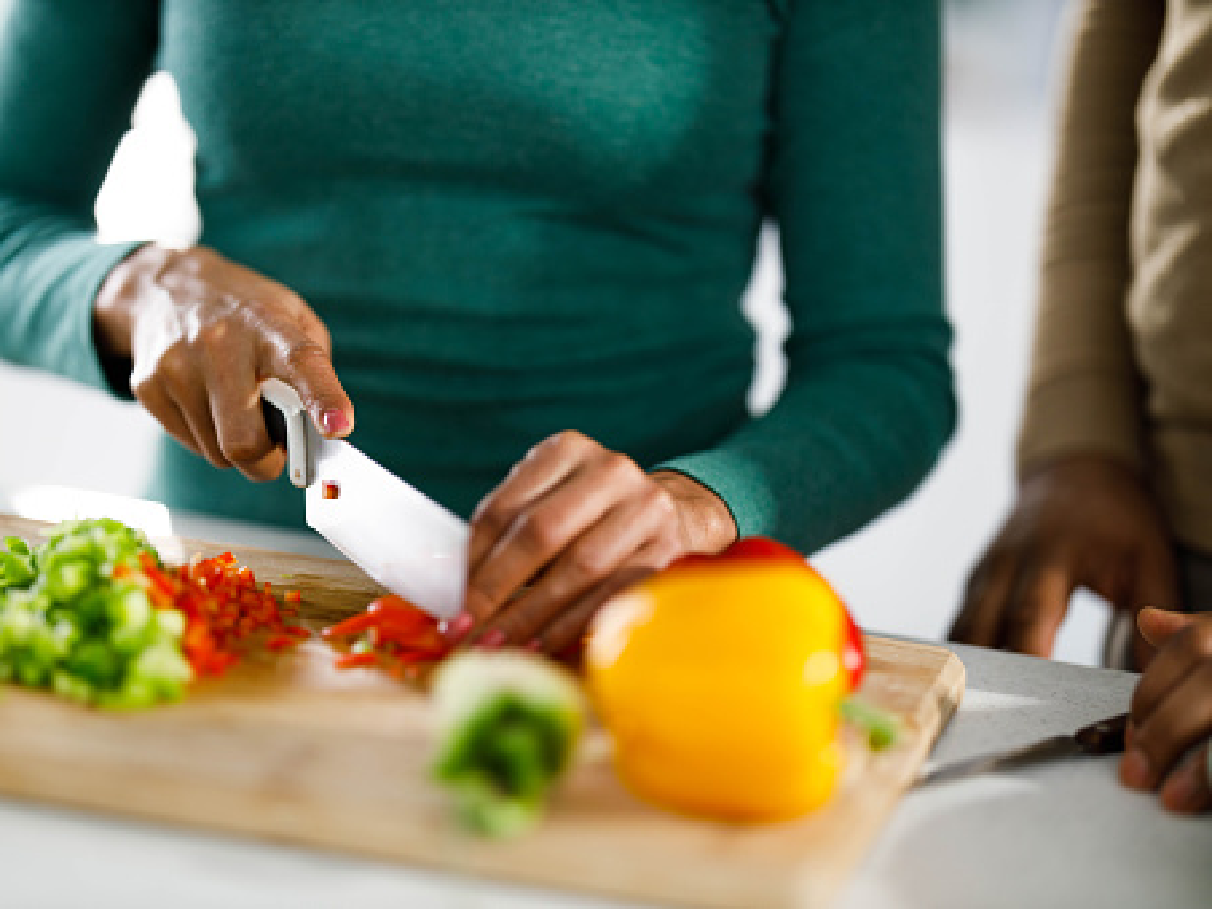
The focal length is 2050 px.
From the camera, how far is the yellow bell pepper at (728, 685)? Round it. approximately 30 inches
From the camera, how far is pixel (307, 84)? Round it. approximately 42 inches
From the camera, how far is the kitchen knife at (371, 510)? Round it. approximately 38 inches
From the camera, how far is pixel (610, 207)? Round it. approximately 43 inches
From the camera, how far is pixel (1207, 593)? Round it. approximately 43 inches
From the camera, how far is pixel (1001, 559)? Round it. approximately 43 inches
